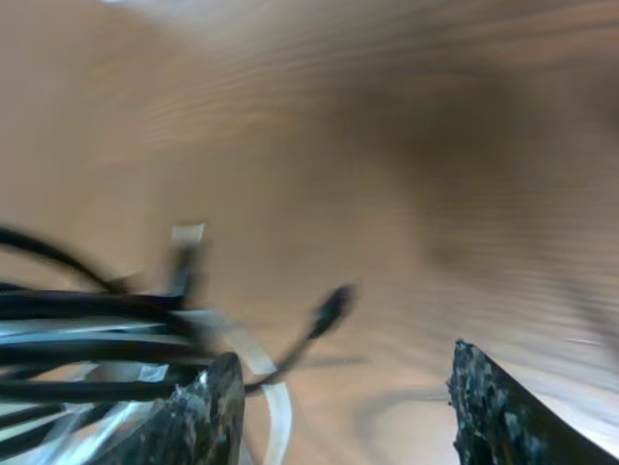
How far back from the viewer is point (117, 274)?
0.62 meters

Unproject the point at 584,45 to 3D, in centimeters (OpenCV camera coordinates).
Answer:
(13.3, -9.1, 20.4)

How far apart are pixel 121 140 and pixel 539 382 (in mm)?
661

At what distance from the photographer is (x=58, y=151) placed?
88.5 centimetres

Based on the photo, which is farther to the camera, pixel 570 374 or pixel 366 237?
pixel 366 237

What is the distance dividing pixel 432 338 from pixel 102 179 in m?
0.65

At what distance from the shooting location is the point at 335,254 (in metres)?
0.31

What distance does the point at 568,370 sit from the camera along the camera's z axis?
0.19 metres

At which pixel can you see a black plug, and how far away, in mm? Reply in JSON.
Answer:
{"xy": [329, 309], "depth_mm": 308}

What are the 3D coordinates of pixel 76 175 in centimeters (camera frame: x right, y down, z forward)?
(-43.5, -10.7, 85.0)

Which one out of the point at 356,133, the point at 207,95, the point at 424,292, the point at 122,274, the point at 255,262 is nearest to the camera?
the point at 424,292

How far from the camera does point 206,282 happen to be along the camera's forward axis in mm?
439

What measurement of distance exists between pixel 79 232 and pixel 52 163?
193 millimetres

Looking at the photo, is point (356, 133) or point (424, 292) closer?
point (424, 292)

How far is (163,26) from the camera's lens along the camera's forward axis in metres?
0.62

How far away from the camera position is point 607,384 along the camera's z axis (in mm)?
178

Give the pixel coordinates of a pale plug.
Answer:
(186, 240)

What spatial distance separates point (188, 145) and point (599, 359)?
17.59 inches

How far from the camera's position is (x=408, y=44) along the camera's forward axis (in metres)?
0.29
